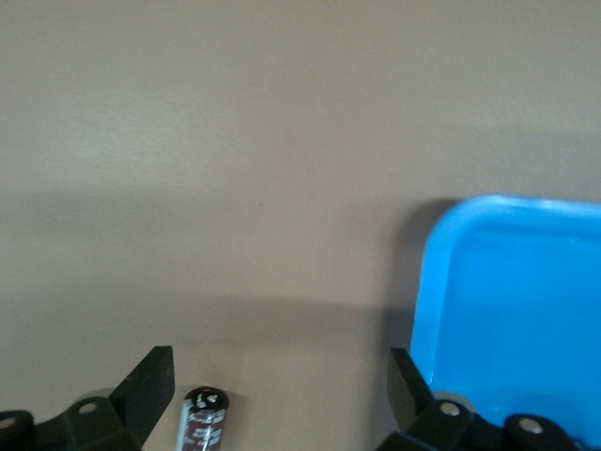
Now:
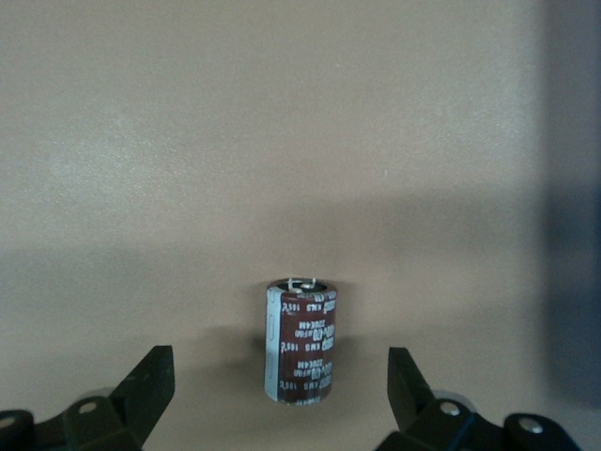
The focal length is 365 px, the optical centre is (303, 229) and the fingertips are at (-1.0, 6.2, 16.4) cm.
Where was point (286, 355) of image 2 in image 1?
[186, 445]
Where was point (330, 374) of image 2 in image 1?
out of view
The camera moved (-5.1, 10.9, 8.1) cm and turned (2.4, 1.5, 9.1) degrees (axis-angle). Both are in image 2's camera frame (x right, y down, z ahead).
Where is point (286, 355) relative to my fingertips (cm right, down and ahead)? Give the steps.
Same point in image 1: (186, 445)
Lens distortion: small
Corrected for the turn = (186, 445) rotated by (-2.4, -1.5, -9.1) degrees = (210, 485)
Parallax in y = 485 - 355 = 130 px
Pixels from centre = 485 - 229 = 256 px
Depth = (focal length * move down - pixels from centre * move ahead) / parallax = (365 * 10.9 - 256 * 8.1) / 130 = (3978.5 - 2073.6) / 130 = 1904.9 / 130 = 14.7 cm
Right of the camera = (x - centre x) * depth / focal length = (286 - 303) * 14.7 / 365 = -0.7 cm
Down from the camera = (y - centre y) * depth / focal length = (355 - 229) * 14.7 / 365 = 5.1 cm
Offset = (right, down, depth) - fingertips = (-0.7, 5.1, 14.7) - (-1.0, 6.2, 16.4) = (0.3, -1.1, -1.7) cm
Between the fingers? maybe
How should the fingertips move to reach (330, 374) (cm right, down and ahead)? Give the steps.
Same point in image 1: out of view, so can't triangulate
Estimated depth: about 15.1 cm
Right of the camera = (x - centre x) * depth / focal length = (330 - 303) * 15.1 / 365 = 1.1 cm
Down from the camera = (y - centre y) * depth / focal length = (374 - 229) * 15.1 / 365 = 6.0 cm
Offset = (right, down, depth) - fingertips = (1.1, 6.0, 15.1) - (-1.0, 6.2, 16.4) = (2.1, -0.2, -1.3) cm
Between the fingers? maybe
